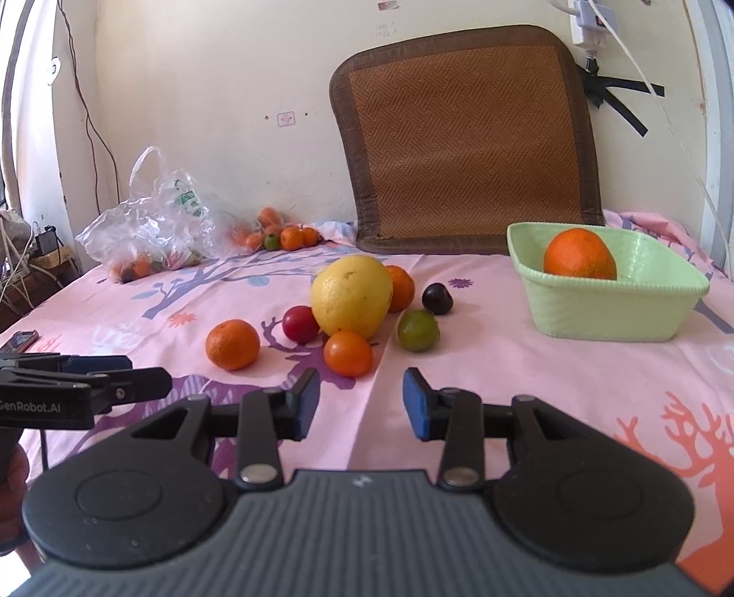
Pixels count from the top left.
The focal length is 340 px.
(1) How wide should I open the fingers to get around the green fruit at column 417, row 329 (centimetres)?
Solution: 3.0
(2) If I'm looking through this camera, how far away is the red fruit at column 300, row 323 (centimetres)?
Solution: 25.6
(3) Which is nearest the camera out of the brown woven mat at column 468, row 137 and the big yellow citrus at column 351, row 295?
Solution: big yellow citrus
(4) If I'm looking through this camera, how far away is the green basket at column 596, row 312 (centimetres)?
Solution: 19.6
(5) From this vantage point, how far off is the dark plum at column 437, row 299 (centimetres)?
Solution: 27.5
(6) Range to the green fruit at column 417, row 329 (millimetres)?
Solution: 227
